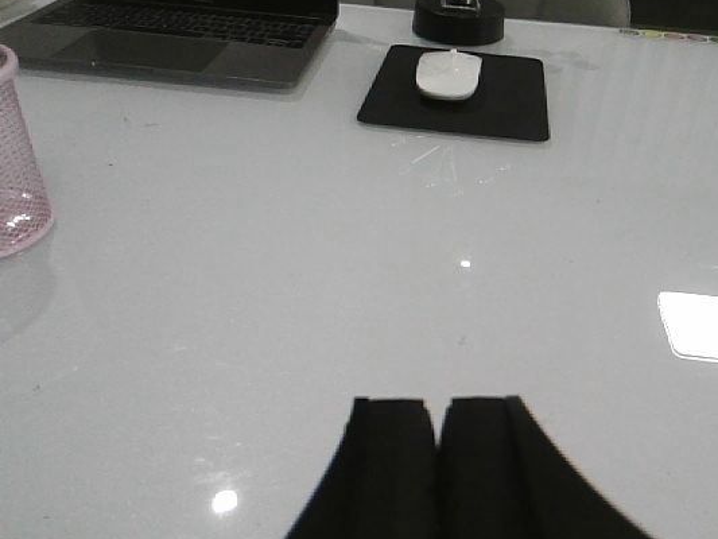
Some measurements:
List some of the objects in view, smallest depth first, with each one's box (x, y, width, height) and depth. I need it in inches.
- white computer mouse: [416, 49, 66, 52]; 23.9 in
- black mouse pad: [357, 44, 193, 97]; 24.5 in

